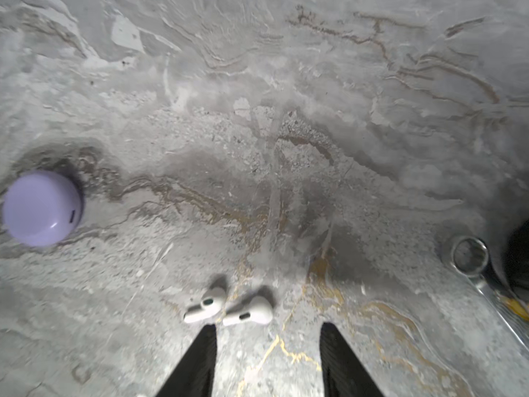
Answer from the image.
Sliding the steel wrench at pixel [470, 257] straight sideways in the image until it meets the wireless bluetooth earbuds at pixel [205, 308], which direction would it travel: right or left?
Left
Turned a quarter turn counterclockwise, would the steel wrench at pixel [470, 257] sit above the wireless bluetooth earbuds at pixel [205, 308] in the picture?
Yes
